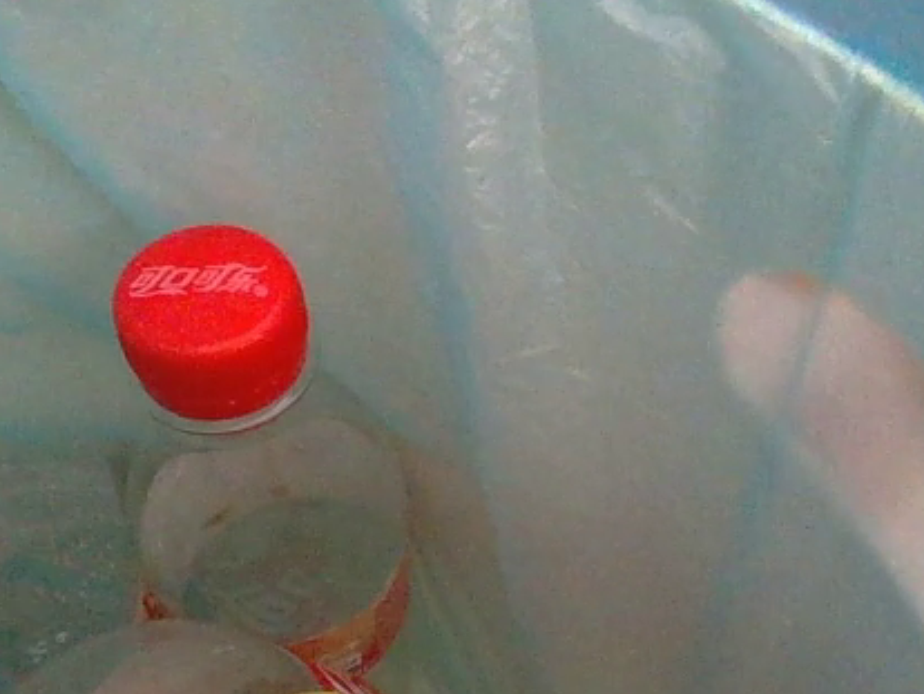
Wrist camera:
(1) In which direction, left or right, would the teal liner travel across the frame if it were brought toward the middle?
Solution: left
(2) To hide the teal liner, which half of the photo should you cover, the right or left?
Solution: right
